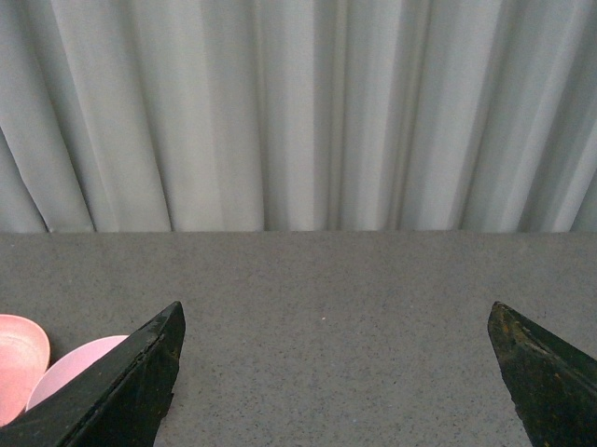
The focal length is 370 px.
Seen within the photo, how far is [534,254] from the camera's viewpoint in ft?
2.052

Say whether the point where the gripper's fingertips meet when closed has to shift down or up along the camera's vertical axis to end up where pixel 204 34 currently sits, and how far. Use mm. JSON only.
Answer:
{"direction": "up", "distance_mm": 290}

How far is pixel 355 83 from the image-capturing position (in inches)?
23.39

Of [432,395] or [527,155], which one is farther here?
[527,155]

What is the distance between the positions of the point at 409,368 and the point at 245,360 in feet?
0.627

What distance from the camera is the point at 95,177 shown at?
0.626 m

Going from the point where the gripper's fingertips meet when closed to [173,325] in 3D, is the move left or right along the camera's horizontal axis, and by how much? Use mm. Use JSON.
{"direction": "left", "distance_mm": 39}

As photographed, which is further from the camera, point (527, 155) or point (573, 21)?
point (527, 155)

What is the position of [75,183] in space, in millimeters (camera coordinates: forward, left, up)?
(632, 384, 76)

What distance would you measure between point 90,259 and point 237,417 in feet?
1.317

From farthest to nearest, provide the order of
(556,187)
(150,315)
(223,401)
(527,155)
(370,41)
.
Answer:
(556,187) → (527,155) → (370,41) → (150,315) → (223,401)

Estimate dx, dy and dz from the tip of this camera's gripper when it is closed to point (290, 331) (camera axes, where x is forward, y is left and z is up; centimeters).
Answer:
(37.8, 1.9, -11.2)

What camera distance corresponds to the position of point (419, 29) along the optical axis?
555mm

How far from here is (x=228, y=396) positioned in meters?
0.400

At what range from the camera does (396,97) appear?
587 mm

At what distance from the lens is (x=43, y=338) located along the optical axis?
43.6 cm

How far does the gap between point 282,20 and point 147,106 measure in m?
0.246

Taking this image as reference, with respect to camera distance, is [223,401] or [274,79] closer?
[223,401]

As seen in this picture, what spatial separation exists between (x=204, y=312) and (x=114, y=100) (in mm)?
340

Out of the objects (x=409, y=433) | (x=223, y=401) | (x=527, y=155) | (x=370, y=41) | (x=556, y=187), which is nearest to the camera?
(x=409, y=433)

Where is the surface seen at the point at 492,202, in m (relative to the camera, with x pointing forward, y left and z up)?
(0.694, -0.365, 0.048)

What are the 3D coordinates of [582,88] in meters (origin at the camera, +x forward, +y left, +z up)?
(0.588, -0.453, 0.223)

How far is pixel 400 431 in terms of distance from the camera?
14.36 inches

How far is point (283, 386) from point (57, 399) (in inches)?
14.75

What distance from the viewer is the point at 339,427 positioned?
36.9 cm

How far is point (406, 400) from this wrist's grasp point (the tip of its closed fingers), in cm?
35.2

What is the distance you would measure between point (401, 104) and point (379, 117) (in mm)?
42
